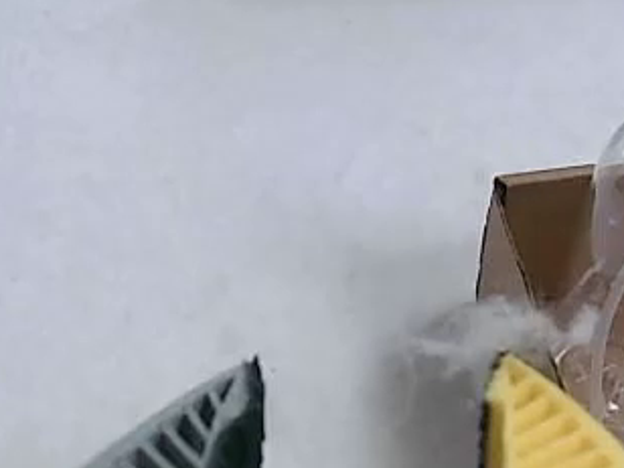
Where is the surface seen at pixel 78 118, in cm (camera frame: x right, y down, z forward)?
(-8.8, -4.4, 34.5)

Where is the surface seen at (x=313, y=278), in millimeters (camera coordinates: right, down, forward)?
(0, 14, 290)

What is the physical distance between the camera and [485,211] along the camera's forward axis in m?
0.31

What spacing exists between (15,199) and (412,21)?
0.569 feet

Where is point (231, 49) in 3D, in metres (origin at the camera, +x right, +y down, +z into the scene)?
(-0.033, -0.075, 0.372)

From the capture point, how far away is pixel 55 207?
0.31m

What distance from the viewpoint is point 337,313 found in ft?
0.92

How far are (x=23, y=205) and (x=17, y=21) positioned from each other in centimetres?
11.4

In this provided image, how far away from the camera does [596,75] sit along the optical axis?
0.35 m

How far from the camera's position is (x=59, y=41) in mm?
379

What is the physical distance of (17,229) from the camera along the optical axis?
307mm

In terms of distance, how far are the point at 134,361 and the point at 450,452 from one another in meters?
0.10

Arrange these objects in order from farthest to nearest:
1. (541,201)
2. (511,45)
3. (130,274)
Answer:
(511,45) → (130,274) → (541,201)

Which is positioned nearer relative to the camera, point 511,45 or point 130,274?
point 130,274

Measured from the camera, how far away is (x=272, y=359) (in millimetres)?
269

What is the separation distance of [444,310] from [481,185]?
0.06 m

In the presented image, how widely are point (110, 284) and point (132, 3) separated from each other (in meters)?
0.16

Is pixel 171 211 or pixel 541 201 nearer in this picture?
pixel 541 201

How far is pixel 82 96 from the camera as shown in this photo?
355mm

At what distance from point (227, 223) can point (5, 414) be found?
0.09 metres

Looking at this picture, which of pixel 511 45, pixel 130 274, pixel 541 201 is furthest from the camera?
pixel 511 45

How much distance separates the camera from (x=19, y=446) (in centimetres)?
25.2

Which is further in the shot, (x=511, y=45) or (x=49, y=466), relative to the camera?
(x=511, y=45)
